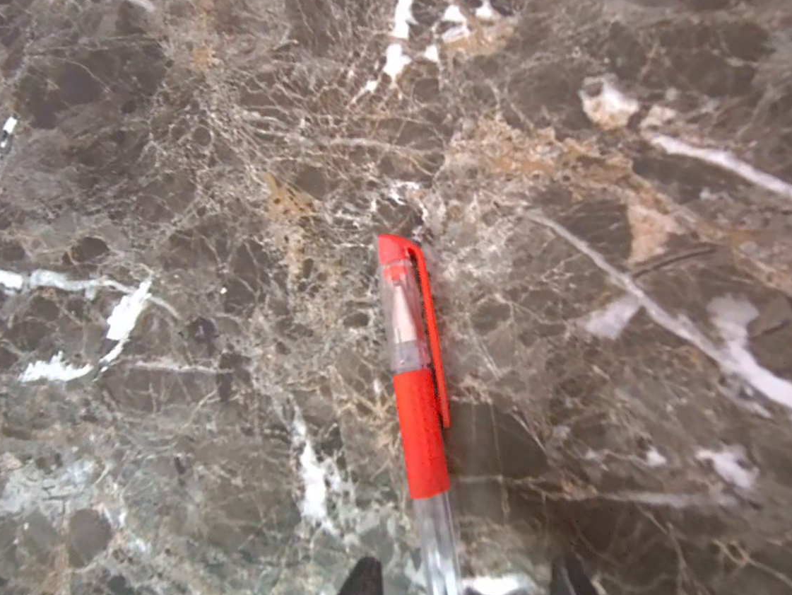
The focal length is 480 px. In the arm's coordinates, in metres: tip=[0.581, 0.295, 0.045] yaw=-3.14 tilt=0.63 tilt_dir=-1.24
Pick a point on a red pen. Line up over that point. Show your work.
Red pen: pixel (408, 308)
Where the gripper would land: (484, 491)
Gap right in the image ≈ -0.022 m
Gap up in the image ≈ 0.045 m
Image right, in the arm's axes = (cos(yaw), sin(yaw)) = (cos(-3.14), sin(-3.14)) = (-1.000, -0.002)
Image up, in the arm's axes = (-sin(yaw), cos(yaw)) = (0.002, -1.000)
Move = gap right × image right + gap up × image up = -0.022 × (-1.000, -0.002) + 0.045 × (0.002, -1.000) = (0.022, -0.045) m
Goal = tip + move = (0.581, 0.295) + (0.022, -0.045) = (0.603, 0.250) m
Distance to move = √(0.022² + (-0.045)²) = 0.050 m
Lined up already (within 0.02 m)? 0.050 ≥ 0.02, so no
